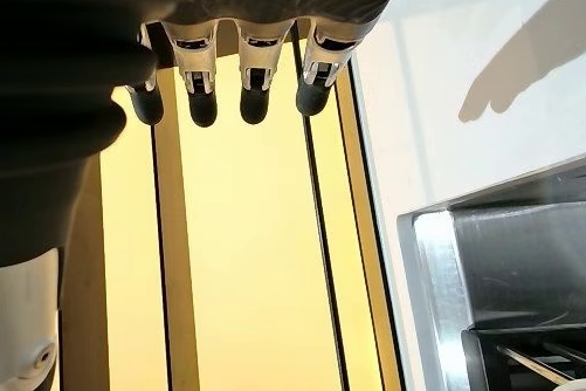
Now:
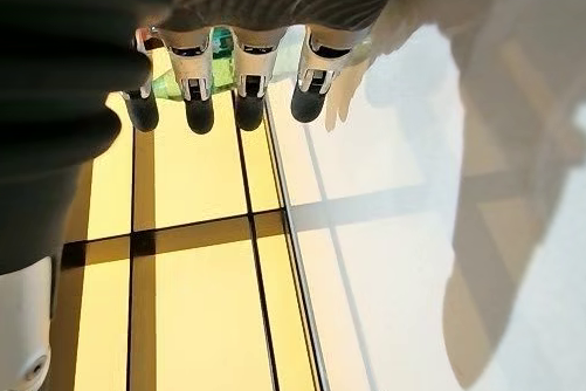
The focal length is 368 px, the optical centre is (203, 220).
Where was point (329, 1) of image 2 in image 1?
on the gripper
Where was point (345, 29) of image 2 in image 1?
on the gripper
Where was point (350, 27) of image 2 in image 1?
on the gripper
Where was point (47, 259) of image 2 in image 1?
on the gripper
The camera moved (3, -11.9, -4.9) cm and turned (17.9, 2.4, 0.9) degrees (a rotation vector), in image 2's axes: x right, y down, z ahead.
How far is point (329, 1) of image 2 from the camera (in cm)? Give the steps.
Match in image 1: it moves with the camera, so can't triangulate
Estimated depth ~ 8.3 cm
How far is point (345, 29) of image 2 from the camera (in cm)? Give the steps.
Match in image 1: it moves with the camera, so can't triangulate
Estimated depth ~ 10.0 cm
